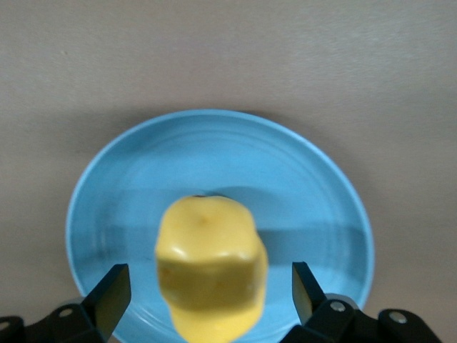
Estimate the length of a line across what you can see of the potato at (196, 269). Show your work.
Real size ≈ 6.9 cm
Opposite edges: (156, 269), (267, 269)
Apparent size = 267 - 156 = 111 px
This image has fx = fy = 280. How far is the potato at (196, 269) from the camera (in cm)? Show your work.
Depth = focal length * real size / apparent size = 280 * 6.9 / 111 = 17.4 cm
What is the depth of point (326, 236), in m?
0.182
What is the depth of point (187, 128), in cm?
17.5
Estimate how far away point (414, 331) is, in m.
0.091
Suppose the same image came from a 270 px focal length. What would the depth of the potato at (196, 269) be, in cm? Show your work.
Depth = focal length * real size / apparent size = 270 * 6.9 / 111 = 16.8 cm
